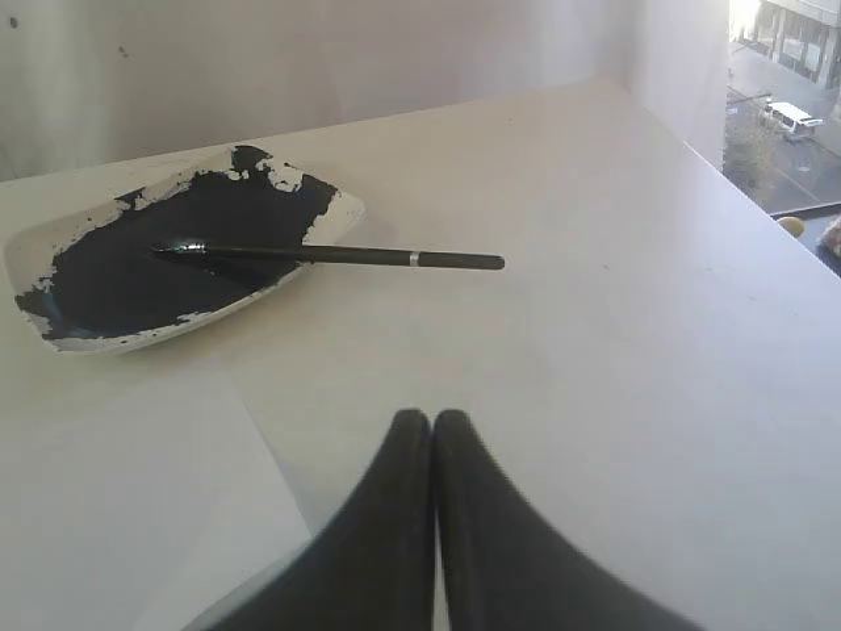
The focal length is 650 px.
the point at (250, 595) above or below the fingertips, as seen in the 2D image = below
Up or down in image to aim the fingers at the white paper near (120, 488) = down
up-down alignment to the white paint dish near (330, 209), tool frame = down by 52 millimeters
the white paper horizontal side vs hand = left
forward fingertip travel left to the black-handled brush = 312 millimeters
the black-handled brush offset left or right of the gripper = left by 48 millimeters
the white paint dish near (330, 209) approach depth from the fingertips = 420 millimeters
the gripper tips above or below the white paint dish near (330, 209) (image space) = below
